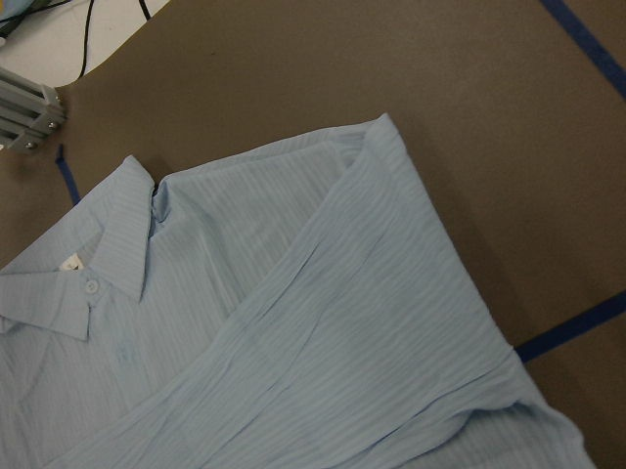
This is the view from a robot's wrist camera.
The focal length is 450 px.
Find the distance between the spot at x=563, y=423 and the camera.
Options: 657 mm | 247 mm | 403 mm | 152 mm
247 mm

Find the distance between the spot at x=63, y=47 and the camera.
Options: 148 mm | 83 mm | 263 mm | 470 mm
470 mm

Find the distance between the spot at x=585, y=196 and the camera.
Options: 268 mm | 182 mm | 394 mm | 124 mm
268 mm

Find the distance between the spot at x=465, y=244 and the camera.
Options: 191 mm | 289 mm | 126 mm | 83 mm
289 mm

